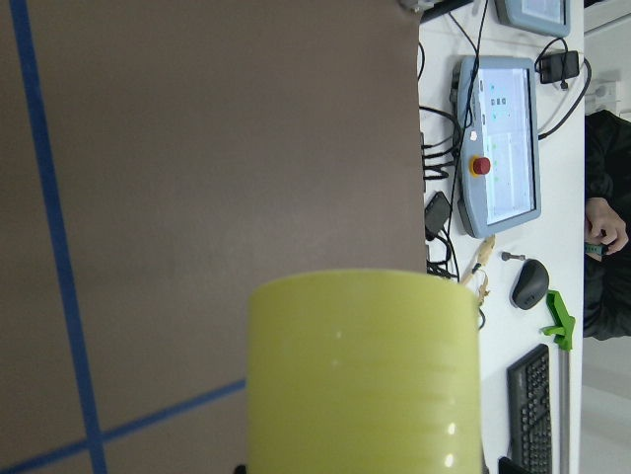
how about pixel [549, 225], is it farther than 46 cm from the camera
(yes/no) yes
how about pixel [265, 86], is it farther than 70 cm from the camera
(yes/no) no
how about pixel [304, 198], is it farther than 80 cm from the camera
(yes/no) no
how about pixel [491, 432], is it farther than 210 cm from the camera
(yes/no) no
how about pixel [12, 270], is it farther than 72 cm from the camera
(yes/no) no
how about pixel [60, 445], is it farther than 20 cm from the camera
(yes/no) yes
